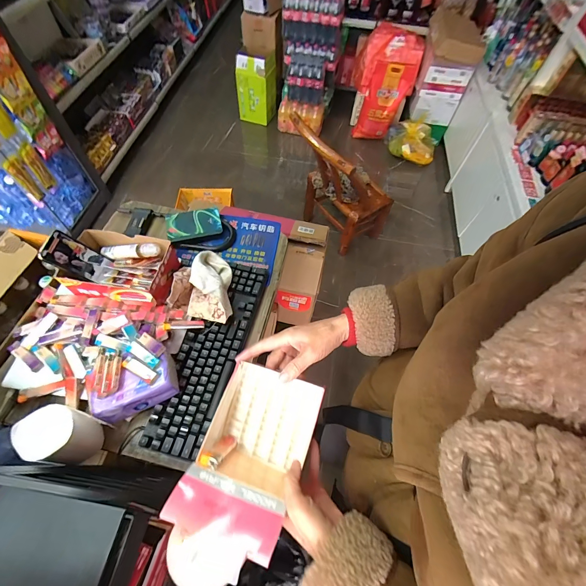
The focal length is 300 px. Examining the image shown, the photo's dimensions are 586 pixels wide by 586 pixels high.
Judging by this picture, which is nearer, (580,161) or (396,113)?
(580,161)

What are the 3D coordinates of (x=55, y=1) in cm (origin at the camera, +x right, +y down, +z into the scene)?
(-112.6, -137.8, 140.9)

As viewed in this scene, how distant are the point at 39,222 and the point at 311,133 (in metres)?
1.386

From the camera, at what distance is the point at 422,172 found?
6.485 ft

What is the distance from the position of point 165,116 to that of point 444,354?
2.141 metres

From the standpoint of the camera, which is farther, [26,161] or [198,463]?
[26,161]

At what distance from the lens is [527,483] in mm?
100

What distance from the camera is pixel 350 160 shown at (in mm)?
2136

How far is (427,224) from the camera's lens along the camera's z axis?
1.722 metres

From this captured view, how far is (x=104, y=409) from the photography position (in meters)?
0.508

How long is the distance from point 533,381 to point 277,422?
0.369 meters

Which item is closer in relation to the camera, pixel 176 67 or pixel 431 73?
pixel 431 73

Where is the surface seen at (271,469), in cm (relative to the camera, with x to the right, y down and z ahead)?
(-3.0, 24.5, 41.2)

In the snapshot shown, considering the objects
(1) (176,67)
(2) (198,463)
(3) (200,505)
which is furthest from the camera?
(1) (176,67)

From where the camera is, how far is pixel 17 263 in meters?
0.726

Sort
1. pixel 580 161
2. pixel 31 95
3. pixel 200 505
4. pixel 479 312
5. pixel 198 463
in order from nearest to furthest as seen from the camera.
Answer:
pixel 479 312 → pixel 200 505 → pixel 198 463 → pixel 580 161 → pixel 31 95

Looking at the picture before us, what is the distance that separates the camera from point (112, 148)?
1.670 metres

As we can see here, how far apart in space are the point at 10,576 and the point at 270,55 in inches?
95.24

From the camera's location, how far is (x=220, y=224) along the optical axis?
0.774 metres

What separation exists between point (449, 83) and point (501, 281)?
2.042m

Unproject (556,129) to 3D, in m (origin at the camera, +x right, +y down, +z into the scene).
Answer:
(1.022, -0.633, 1.154)

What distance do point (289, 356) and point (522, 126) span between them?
1.523m

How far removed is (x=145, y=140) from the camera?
1.832 meters
